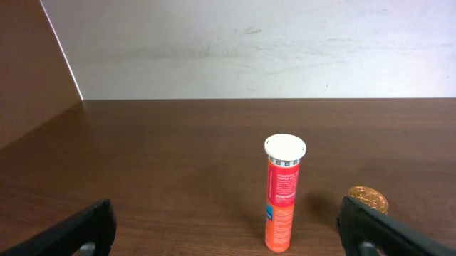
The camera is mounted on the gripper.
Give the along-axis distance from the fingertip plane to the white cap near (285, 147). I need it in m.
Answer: 0.090m.
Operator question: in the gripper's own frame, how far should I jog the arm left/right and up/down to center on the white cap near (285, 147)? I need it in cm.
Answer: Right: 4.6cm / down: 2.3cm.
